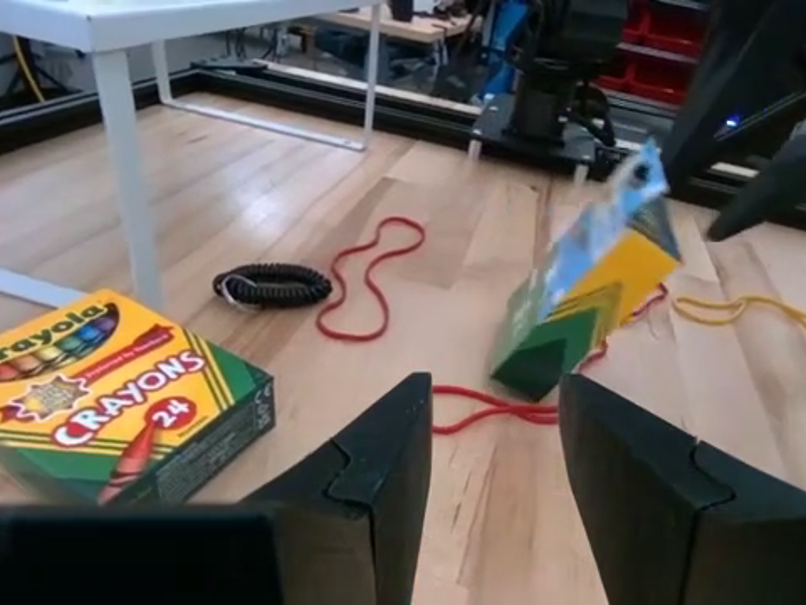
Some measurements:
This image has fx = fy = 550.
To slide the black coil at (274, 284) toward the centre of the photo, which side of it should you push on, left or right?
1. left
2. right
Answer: 1
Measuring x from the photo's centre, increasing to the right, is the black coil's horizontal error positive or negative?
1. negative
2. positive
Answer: 1
